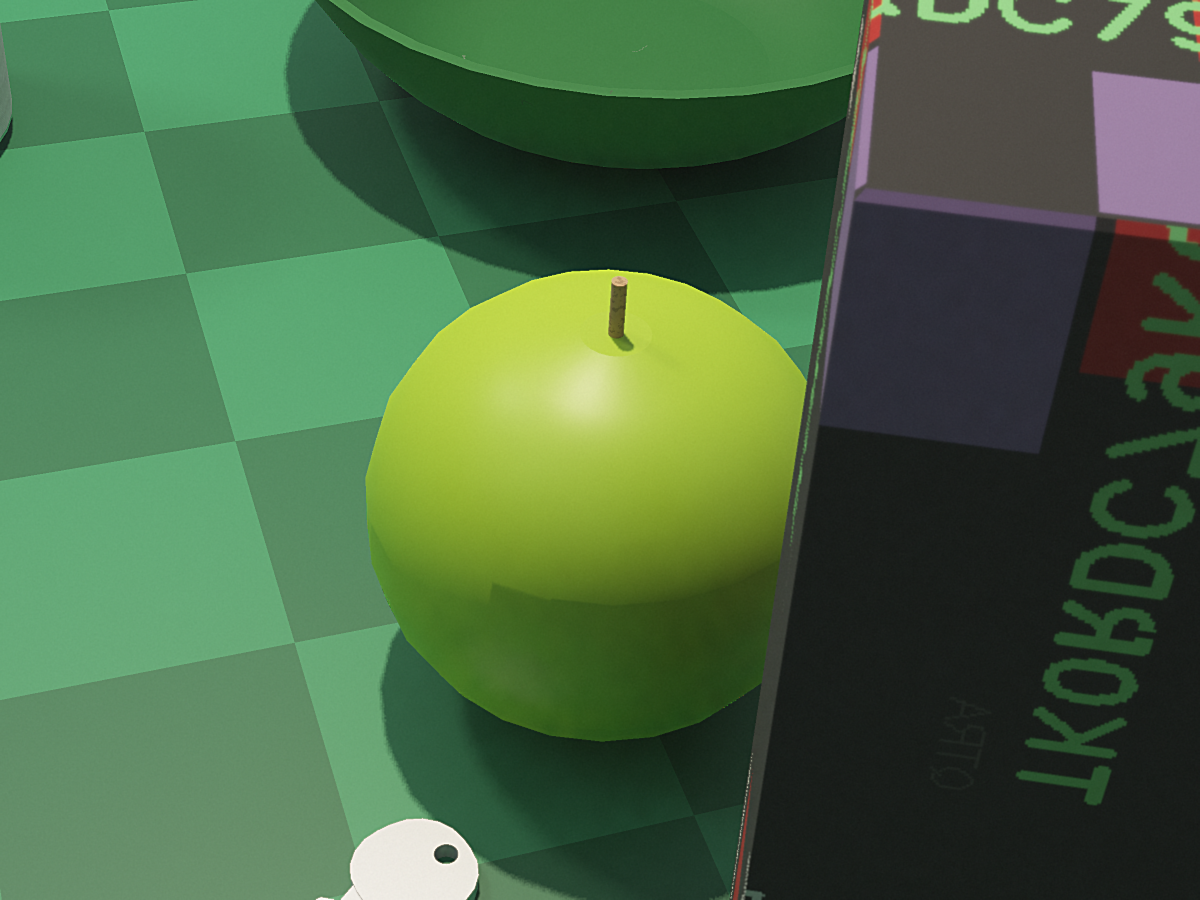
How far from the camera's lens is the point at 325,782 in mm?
360

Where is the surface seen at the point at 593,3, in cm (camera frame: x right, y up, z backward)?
(-0.2, 11.2, -54.3)

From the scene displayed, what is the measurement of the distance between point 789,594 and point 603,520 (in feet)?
0.353

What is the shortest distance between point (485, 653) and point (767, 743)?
0.375 ft

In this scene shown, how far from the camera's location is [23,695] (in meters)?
0.370

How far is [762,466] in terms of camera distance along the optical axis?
0.331 meters

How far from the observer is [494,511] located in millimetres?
325

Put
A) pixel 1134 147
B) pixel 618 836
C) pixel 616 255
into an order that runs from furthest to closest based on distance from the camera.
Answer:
pixel 616 255, pixel 618 836, pixel 1134 147

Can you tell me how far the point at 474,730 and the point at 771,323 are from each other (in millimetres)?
128

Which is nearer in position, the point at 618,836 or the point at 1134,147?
the point at 1134,147

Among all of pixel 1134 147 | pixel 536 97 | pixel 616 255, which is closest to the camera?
pixel 1134 147

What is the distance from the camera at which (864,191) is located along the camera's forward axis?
0.175 m

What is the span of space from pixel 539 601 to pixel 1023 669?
12.7 cm

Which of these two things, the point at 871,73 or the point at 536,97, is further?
the point at 536,97

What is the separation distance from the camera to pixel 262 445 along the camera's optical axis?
0.421m

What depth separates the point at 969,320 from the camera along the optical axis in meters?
0.181

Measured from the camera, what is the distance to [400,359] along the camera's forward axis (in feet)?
1.450

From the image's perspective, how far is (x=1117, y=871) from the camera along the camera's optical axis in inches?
8.86

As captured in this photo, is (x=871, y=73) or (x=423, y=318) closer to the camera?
(x=871, y=73)

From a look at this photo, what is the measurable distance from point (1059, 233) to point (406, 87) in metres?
0.311

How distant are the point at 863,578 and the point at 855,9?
348 millimetres

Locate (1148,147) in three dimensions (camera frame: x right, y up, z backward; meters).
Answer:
(0.046, 0.025, -0.182)

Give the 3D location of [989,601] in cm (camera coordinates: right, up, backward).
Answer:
(3.6, -1.4, -20.2)
